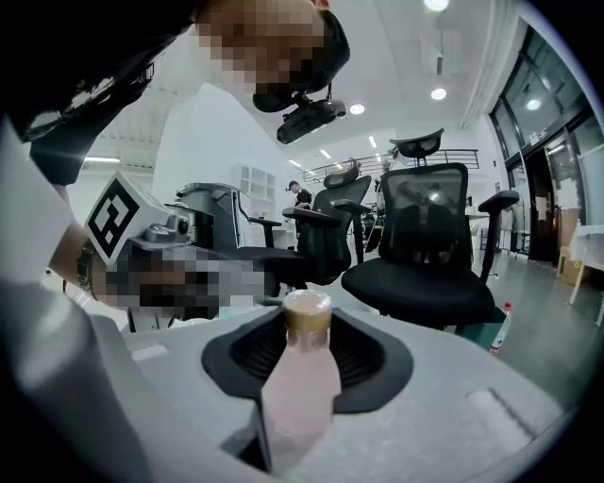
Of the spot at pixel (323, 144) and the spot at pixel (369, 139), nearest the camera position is the spot at pixel (369, 139).
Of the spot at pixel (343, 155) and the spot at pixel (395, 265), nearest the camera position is the spot at pixel (395, 265).
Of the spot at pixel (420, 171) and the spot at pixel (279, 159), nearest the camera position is the spot at pixel (420, 171).
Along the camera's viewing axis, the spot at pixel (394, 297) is 0.4 m out.
